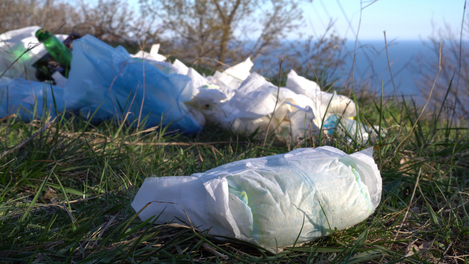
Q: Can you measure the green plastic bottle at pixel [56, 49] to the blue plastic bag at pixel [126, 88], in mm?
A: 260
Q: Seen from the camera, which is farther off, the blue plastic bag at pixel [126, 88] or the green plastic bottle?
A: green plastic bottle
